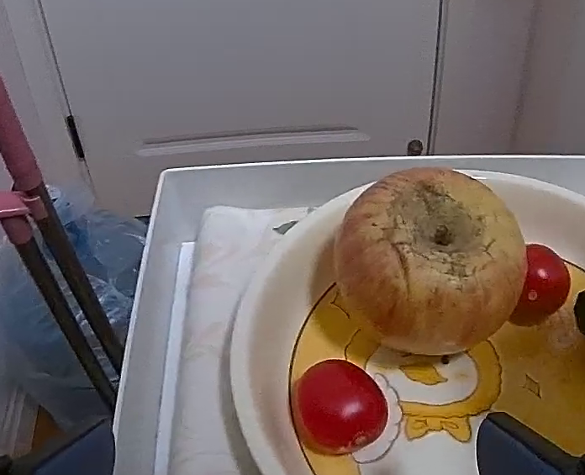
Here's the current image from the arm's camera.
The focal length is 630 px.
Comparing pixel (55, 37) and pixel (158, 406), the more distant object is pixel (55, 37).
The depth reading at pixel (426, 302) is 207mm.
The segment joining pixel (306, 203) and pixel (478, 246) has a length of 109mm.
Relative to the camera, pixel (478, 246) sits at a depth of 214mm.
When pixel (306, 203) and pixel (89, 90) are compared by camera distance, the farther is pixel (89, 90).
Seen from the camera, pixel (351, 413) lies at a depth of 206mm.
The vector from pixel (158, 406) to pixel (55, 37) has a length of 1099mm.
